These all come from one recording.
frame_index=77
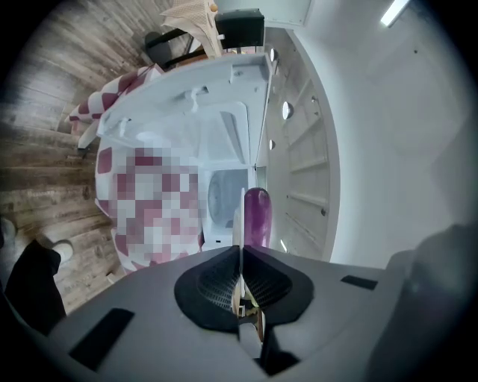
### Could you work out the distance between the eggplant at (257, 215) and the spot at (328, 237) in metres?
Somewhere around 1.91m.

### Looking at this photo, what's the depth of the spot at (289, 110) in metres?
Depth: 2.62m.

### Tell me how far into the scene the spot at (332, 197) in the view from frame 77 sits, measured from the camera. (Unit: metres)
That's 1.32m.

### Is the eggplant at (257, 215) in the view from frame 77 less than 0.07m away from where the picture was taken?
No

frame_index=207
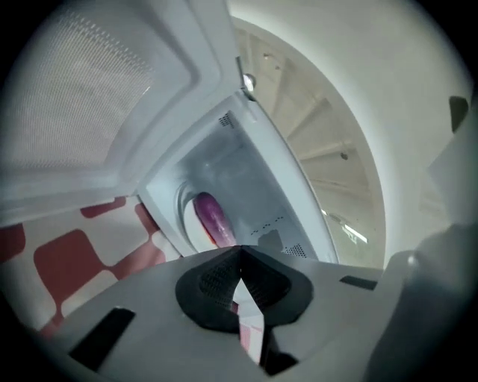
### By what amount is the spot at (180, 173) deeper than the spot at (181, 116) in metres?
By about 0.15m.

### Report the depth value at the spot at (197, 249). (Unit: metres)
0.18m or so.

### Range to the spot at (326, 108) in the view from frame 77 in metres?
Its depth is about 1.16m.

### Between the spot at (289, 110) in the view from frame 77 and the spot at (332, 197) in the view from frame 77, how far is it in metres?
About 2.70m apart.

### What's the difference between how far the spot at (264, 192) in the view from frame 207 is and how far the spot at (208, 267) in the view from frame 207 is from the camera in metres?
The gap is 0.32m.

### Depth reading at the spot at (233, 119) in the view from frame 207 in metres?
Roughly 0.13m from the viewpoint.

